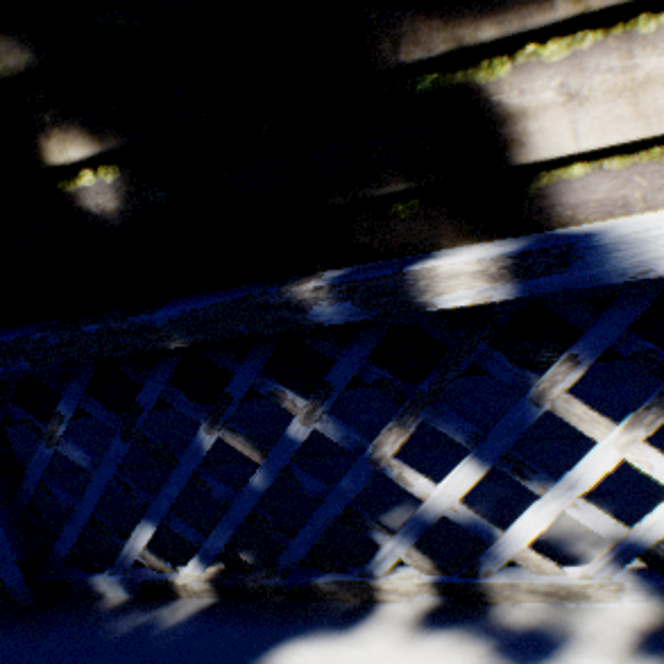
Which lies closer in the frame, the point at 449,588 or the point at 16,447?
the point at 449,588

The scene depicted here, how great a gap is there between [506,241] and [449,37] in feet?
1.45

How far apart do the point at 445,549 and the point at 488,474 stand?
0.44m

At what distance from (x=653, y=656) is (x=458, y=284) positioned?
106 cm

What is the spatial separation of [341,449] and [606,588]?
1.30 meters

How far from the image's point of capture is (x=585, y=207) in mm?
1638

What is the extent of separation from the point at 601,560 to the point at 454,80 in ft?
4.26

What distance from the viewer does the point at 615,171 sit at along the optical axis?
1.60 m

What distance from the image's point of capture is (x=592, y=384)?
3.26 meters

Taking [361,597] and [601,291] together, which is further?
[361,597]

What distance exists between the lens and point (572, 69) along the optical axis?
1.54 meters

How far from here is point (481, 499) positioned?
8.66 ft

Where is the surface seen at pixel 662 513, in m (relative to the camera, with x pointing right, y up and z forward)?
(0.80, -0.45, 1.97)

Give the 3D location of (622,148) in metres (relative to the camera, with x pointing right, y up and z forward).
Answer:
(0.56, 0.36, 1.58)

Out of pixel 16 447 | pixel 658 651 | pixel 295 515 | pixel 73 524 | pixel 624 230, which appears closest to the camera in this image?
pixel 624 230

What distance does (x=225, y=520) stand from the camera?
2.27 meters

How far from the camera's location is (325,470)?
119 inches

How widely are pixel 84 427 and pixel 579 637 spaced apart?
113 inches

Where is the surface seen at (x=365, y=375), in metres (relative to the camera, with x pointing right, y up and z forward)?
(0.08, -0.12, 1.99)

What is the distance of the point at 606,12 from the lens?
58.9 inches

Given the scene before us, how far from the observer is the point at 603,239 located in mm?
1548

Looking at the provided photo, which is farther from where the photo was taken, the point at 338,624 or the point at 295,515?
the point at 295,515

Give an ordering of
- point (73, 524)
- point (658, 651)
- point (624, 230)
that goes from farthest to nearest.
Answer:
point (73, 524) → point (658, 651) → point (624, 230)
